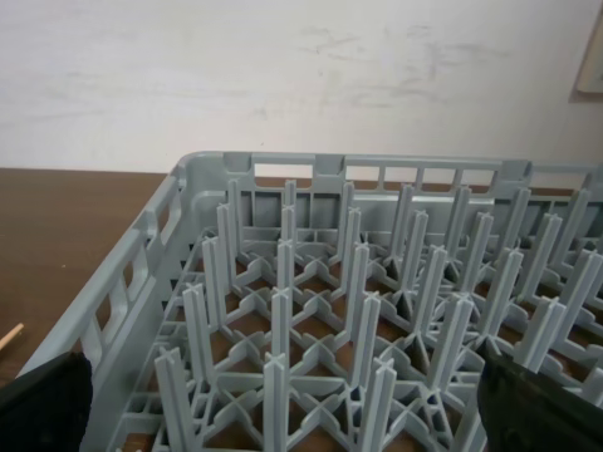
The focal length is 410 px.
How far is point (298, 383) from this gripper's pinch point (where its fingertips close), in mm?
199

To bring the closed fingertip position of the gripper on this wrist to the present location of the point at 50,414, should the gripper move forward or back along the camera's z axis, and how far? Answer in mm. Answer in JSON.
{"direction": "back", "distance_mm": 17}

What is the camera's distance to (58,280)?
1.287 feet

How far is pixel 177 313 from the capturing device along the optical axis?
33.6 centimetres

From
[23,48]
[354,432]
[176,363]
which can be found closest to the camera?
[176,363]

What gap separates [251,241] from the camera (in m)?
0.435

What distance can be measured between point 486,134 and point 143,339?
0.529m

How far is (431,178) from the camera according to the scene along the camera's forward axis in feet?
2.035

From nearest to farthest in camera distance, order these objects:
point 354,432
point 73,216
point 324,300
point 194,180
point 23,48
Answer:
point 354,432 < point 324,300 < point 194,180 < point 73,216 < point 23,48

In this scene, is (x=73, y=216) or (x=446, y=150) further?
(x=446, y=150)

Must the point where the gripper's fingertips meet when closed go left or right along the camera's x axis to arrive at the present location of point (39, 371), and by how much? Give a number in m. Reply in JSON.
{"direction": "left", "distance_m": 0.047}

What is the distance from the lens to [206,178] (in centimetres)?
42.7

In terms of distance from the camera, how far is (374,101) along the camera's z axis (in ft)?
1.879

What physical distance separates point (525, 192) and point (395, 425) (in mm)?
272

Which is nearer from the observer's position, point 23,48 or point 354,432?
point 354,432

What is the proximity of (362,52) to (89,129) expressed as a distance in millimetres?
416

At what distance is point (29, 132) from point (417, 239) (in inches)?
23.70

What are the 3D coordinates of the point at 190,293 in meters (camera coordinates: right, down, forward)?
(-0.066, 0.040, 0.240)

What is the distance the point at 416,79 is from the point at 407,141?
0.086 meters

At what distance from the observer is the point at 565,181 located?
56.0cm

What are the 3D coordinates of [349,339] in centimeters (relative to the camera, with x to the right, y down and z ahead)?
(3.8, 8.9, 32.2)

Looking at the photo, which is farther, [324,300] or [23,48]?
[23,48]

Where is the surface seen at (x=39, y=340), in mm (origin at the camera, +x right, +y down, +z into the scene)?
(-215, 94, 322)

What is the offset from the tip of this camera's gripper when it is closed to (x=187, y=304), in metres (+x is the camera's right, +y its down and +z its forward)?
(-0.064, 0.013, 0.149)

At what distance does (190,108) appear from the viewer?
0.585 meters

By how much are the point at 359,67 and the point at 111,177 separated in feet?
1.318

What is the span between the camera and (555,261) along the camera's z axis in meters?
0.418
